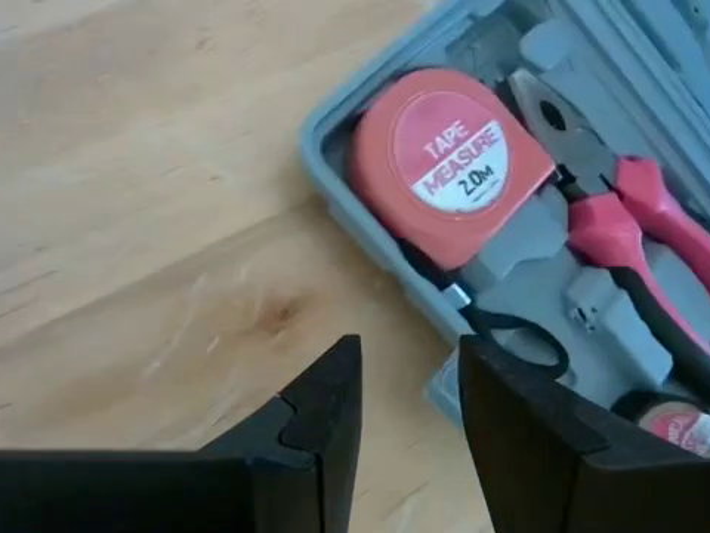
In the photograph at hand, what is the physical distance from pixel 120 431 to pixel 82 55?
117 millimetres

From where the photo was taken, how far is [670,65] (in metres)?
0.205

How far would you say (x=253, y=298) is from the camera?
157mm

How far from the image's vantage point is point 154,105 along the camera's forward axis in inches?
6.06

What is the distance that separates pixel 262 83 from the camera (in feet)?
0.541

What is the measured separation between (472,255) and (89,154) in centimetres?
12.4

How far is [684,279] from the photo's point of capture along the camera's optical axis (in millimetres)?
192

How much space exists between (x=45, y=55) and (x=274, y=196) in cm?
8.1

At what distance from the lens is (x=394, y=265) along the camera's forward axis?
0.149 m

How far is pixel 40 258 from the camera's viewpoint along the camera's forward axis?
0.140 m

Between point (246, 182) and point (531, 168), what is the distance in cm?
9.6

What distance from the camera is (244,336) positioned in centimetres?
15.5

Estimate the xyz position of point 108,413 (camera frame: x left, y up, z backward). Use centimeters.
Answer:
(7.3, -4.4, -14.1)

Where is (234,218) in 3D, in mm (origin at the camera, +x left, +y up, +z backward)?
(40, 16, -158)

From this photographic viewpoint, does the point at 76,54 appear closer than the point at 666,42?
Yes

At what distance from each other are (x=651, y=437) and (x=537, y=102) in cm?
14.4

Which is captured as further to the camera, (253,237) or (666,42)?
(666,42)

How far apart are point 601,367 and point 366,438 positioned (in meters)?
0.093

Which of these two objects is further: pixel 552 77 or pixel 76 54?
pixel 552 77

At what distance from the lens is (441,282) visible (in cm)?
15.5

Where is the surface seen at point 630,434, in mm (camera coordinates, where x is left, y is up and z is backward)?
(-35, -21, -61)
